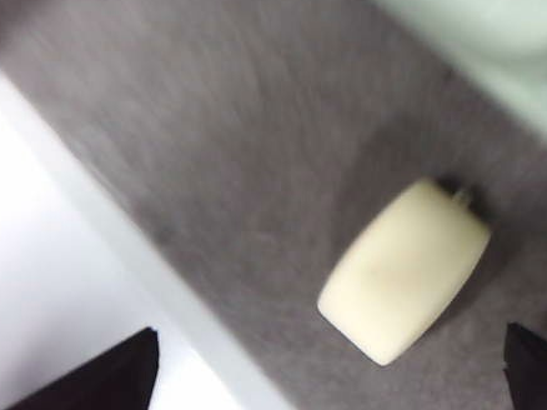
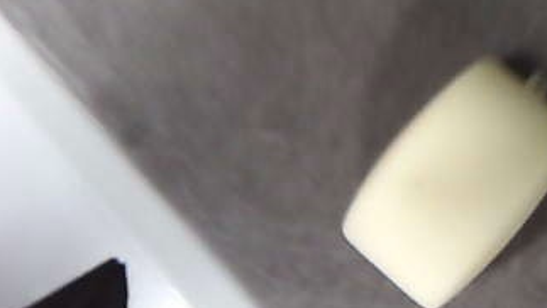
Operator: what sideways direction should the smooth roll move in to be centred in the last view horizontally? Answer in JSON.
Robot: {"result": "left"}
